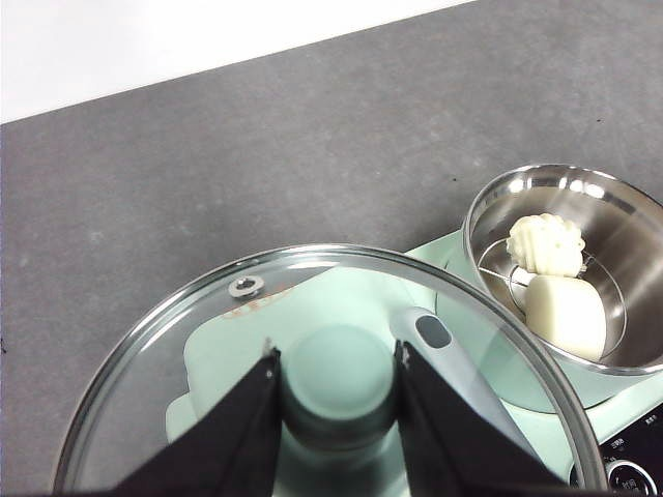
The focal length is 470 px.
- Tell me whether point [210, 30] is closer to the camera than the ridged bun seen at [546, 244]. Yes or no?
= no
- is the camera less than 20 cm away from the smooth bun seen at [565, 314]
Yes or no?
= no
- Which is the closer of the two, point [323, 55] or point [6, 37]?
= point [6, 37]
